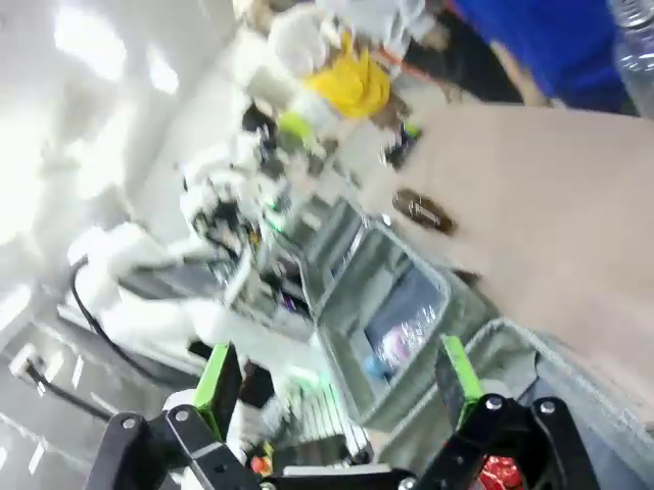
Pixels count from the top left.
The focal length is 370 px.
- Relative to the camera, is point (629, 138) nearer than point (247, 265)? Answer yes or no.
= Yes.
- please estimate depth for point (294, 64)
[feet]
= 7
- I'm wondering how far point (247, 265) is from point (44, 259). [feet]
= 8
- How far is point (463, 191) from me, looking through this camera, in feet?
= 2
